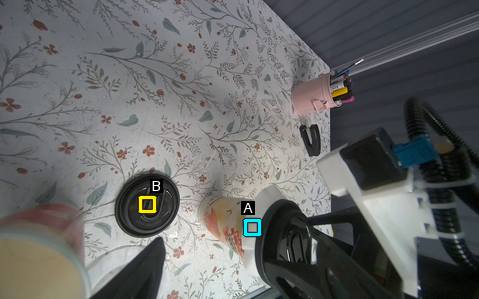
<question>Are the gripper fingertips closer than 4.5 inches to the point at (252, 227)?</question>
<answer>Yes</answer>
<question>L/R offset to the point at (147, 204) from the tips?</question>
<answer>5.3 inches to the left, more or less.</answer>
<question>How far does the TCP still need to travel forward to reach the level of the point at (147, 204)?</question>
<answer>About 4.9 inches along the axis.</answer>
